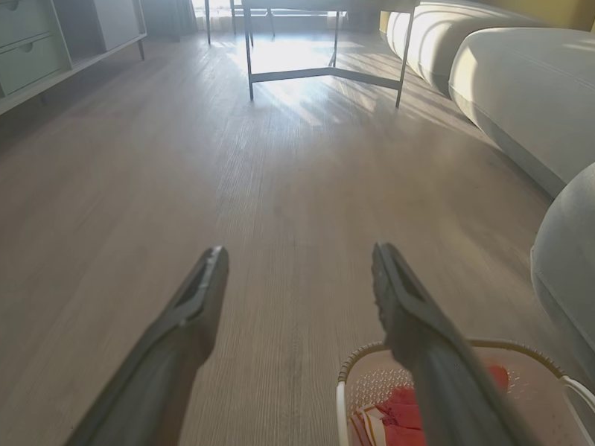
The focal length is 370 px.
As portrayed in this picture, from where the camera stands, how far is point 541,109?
97.7 centimetres

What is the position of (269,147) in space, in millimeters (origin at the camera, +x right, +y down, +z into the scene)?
(-104, -283, 1348)

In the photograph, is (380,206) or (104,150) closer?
(380,206)

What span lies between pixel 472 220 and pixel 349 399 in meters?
0.69

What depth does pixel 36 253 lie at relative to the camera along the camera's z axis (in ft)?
3.01

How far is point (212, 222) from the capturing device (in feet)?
3.27

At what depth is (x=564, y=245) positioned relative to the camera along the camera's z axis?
0.57 metres

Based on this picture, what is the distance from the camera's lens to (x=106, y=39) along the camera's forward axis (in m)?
1.85

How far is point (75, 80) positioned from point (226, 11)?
5.200 ft

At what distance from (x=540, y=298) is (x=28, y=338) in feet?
3.20

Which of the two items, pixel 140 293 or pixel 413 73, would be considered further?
pixel 413 73

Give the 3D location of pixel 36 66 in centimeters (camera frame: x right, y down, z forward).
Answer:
(-105.0, -63.0, 143.5)

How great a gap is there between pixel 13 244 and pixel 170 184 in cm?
43.2

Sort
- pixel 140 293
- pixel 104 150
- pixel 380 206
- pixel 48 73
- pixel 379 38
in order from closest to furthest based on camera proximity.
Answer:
pixel 140 293, pixel 380 206, pixel 104 150, pixel 48 73, pixel 379 38

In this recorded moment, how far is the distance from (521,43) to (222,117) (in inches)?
46.67

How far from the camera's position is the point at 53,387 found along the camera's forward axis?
0.63m

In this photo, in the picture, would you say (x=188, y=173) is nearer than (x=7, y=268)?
No

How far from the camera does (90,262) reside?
88.4 cm

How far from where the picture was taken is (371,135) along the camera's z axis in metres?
1.41

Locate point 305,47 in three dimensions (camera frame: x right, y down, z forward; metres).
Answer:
(0.057, -1.292, 2.600)

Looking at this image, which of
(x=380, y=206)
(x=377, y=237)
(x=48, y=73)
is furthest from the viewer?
(x=48, y=73)

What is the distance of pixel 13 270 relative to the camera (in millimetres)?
868

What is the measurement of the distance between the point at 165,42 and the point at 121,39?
35.85 inches
